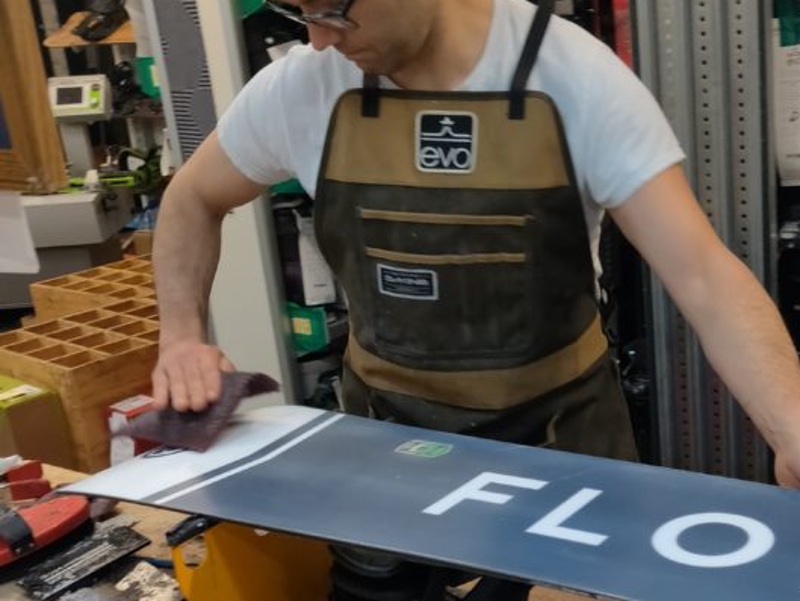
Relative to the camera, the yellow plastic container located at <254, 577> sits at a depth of 1.431 m.
